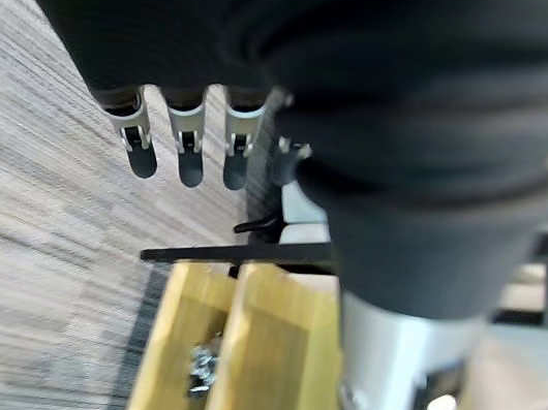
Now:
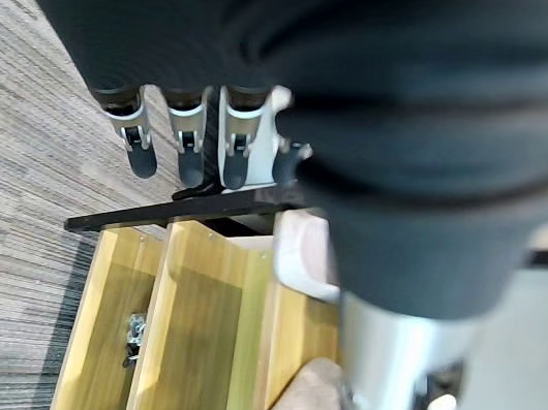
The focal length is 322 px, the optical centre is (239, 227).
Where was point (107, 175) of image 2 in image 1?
[177, 209]
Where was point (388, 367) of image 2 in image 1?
on the gripper
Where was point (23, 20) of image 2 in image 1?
hidden
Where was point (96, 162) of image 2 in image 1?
[169, 198]
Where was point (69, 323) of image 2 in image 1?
[139, 349]
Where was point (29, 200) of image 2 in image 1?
[113, 233]
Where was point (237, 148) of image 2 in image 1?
on the gripper
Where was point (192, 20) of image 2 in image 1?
on the gripper
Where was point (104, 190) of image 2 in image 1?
[174, 223]
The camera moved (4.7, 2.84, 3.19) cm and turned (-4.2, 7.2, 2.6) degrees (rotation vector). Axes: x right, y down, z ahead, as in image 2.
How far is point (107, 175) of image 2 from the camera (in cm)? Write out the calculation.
In image 1: (177, 209)
Lens distortion: small
With the camera's turn undone = (177, 209) rotated by (4.2, -7.2, -2.6) degrees = (132, 188)
Shift in x = 132 - 107 = 25 px
Pixels from centre = 132 - 239 = -107 px
Depth = (focal length * move right - pixels from centre * move ahead) / shift = (322 * 4.7 - (-107) * 3.19) / 25 = (1513.4 - (-341.33)) / 25 = 1854.73 / 25 = 74.2 cm
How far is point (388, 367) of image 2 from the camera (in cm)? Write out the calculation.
In image 1: it moves with the camera, so can't triangulate
Estimated depth ≈ 7.7 cm
